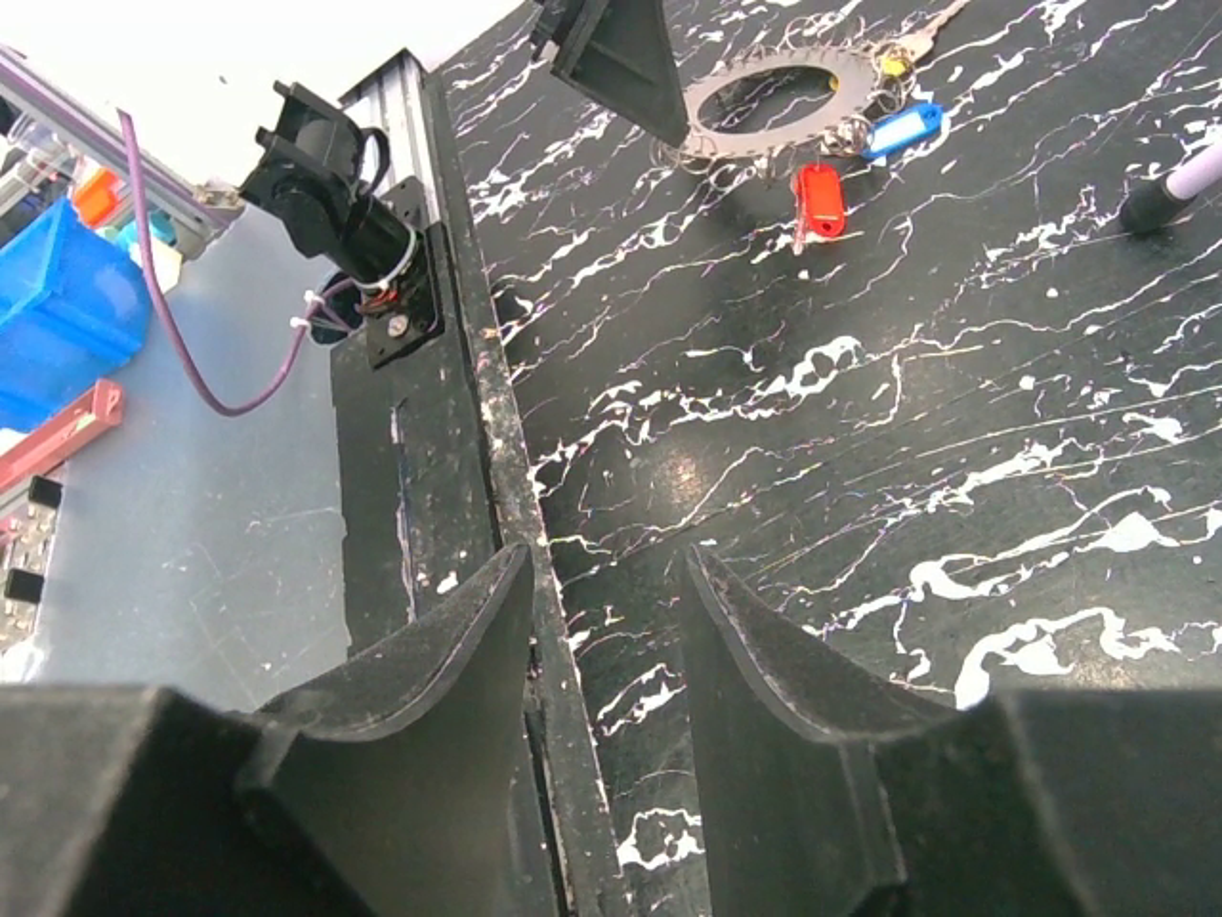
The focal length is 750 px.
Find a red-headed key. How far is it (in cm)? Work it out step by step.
Pixel: (816, 182)
Opposite edges: (818, 164), (820, 237)
Size in pixels = √((820 − 818)² + (237 − 164)²) = 73 px
Actual size ≈ 4.3 cm
Depth = focal length × actual size ÷ size in pixels = 750 × 4.3 ÷ 73 = 44.2 cm
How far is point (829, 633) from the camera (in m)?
0.336
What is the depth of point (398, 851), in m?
0.061
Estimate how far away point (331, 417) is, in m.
0.588
